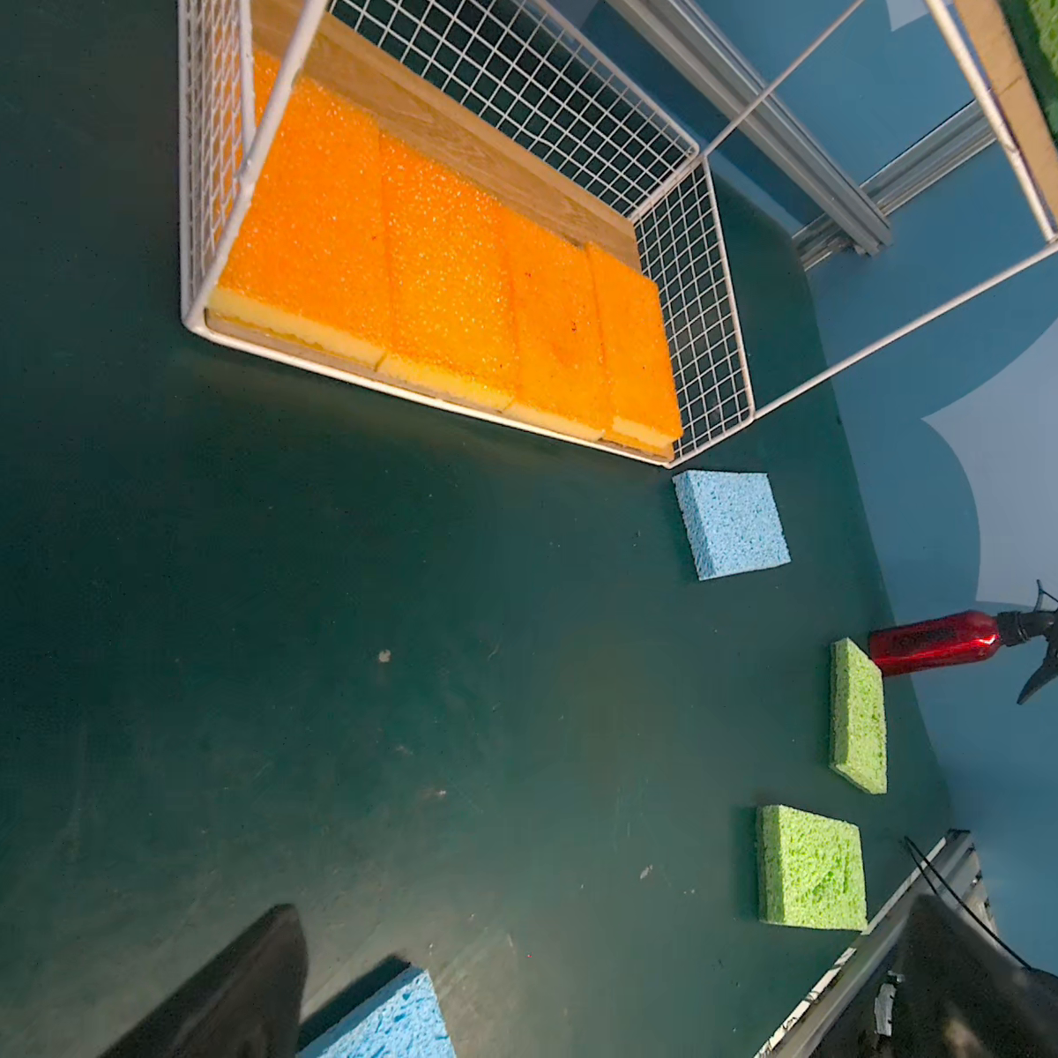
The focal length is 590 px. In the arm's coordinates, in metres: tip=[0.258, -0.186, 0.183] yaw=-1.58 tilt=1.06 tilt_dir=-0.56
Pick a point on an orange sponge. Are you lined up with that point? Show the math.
Orange sponge: pixel (301, 284)
Spot straight below the gripper: (263, 884)
Offset right in the picture ≈ -0.035 m (measured in the arm's xy plane; from this camera angle, the point appears right of the landing spot)
Offset up in the picture ≈ 0.208 m
Picture right, in the arm's axes = (cos(yaw), sin(yaw)) = (cos(-1.58), sin(-1.58)) = (-0.009, -1.000)
Picture up, in the arm's axes = (-sin(yaw), cos(yaw)) = (1.000, -0.009)
Move = offset right × picture right + offset up × picture up = -0.035 × (-0.009, -1.000) + 0.208 × (1.000, -0.009) = (0.208, 0.033) m
New position = tip + move = (0.258, -0.186) + (0.208, 0.033) = (0.466, -0.153) m
Distance to move = √(0.208² + 0.033²) = 0.211 m
Lined up (within 0.02 m)? 0.211 ≥ 0.02, so no
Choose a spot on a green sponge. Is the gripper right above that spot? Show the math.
Green sponge: pixel (813, 850)
Spot straight below the gripper: (263, 884)
Offset right in the picture ≈ 0.354 m
Offset up in the picture ≈ 0.004 m
Picture right, in the arm's axes = (cos(yaw), sin(yaw)) = (cos(-1.58), sin(-1.58)) = (-0.009, -1.000)
Picture up, in the arm's axes = (-sin(yaw), cos(yaw)) = (1.000, -0.009)
Move = offset right × picture right + offset up × picture up = 0.354 × (-0.009, -1.000) + 0.004 × (1.000, -0.009) = (0.001, -0.354) m
New position = tip + move = (0.258, -0.186) + (0.001, -0.354) = (0.259, -0.540) m
Distance to move = √(0.001² + (-0.354)²) = 0.354 m
Lined up (within 0.02 m)? 0.354 ≥ 0.02, so no
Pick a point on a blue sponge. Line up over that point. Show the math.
Blue sponge: pixel (731, 516)
Spot straight below the gripper: (263, 884)
Offset right in the picture ≈ 0.286 m
Offset up in the picture ≈ 0.230 m
Picture right, in the arm's axes = (cos(yaw), sin(yaw)) = (cos(-1.58), sin(-1.58)) = (-0.009, -1.000)
Picture up, in the arm's axes = (-sin(yaw), cos(yaw)) = (1.000, -0.009)
Move = offset right × picture right + offset up × picture up = 0.286 × (-0.009, -1.000) + 0.230 × (1.000, -0.009) = (0.227, -0.288) m
New position = tip + move = (0.258, -0.186) + (0.227, -0.288) = (0.485, -0.474) m
Distance to move = √(0.227² + (-0.288)²) = 0.367 m
Lined up before the move (within 0.02 m)? 0.367 ≥ 0.02, so no
